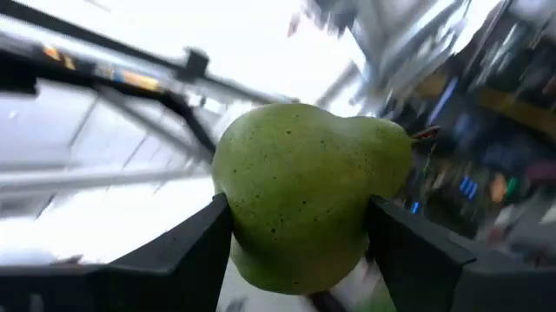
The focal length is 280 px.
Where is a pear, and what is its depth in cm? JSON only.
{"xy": [303, 195], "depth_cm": 9.4}
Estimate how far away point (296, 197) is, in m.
0.094
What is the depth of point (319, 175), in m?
0.095
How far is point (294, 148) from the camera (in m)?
0.097
